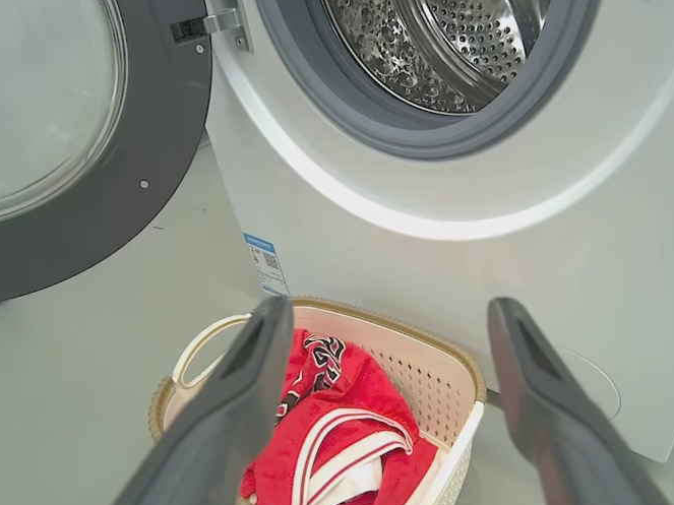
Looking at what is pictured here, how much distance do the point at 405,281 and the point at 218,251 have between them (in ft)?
1.950

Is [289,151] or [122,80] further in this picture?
[289,151]

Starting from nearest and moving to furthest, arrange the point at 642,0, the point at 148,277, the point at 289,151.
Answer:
the point at 642,0, the point at 289,151, the point at 148,277

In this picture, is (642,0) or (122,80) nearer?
(642,0)

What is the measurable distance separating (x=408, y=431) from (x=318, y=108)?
367 mm

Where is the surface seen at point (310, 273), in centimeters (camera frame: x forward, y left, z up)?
(71.9, 3.9, -3.1)

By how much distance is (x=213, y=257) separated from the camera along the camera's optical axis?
1.065 m

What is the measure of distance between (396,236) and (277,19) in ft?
0.804

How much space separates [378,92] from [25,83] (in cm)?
31.6

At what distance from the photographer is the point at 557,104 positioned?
0.404m

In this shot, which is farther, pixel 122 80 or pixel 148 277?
pixel 148 277

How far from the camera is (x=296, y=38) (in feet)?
1.714

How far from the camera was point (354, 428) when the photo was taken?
1.728 ft

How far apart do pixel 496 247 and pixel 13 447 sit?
2.296 feet

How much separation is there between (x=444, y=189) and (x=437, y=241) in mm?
53

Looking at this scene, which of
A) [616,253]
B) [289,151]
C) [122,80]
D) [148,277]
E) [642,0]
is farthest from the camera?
[148,277]

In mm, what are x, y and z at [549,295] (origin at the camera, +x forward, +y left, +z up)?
(473, -205, -41)

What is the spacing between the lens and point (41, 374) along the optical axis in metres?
0.831

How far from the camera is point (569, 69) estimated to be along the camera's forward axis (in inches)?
15.21

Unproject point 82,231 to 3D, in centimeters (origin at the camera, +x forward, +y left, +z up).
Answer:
(54.3, 26.4, 2.1)

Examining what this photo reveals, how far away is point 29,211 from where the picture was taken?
0.498 m

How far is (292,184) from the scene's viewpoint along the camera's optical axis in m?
0.627

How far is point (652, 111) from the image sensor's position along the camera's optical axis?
1.155 feet
